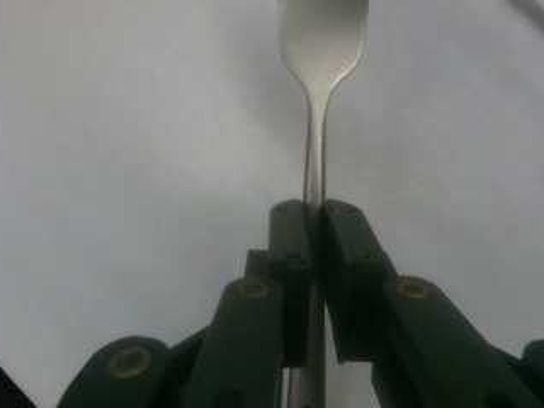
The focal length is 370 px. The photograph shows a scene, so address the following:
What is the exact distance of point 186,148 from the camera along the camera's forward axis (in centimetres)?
14.7

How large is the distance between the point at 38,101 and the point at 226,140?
7.9 cm

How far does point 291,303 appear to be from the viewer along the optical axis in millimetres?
74

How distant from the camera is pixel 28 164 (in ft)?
0.50

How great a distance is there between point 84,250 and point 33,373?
0.05 meters

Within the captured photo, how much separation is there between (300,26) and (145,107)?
0.09 metres

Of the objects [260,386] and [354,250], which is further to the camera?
[354,250]

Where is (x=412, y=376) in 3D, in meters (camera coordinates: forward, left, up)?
(0.055, -0.021, -0.026)

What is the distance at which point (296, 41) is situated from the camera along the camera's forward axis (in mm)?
83

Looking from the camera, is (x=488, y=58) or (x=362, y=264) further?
(x=488, y=58)

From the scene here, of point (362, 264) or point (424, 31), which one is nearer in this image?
point (362, 264)

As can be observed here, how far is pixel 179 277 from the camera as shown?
0.482 feet

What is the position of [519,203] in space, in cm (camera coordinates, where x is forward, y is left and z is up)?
(13.8, -9.4, 0.0)

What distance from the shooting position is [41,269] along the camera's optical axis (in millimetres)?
151

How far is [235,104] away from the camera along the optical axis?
145 mm

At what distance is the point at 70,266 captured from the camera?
15.0 centimetres

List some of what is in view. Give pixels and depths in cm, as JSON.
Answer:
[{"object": "fork", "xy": [320, 51], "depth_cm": 8.3}]

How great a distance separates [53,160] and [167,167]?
0.05m
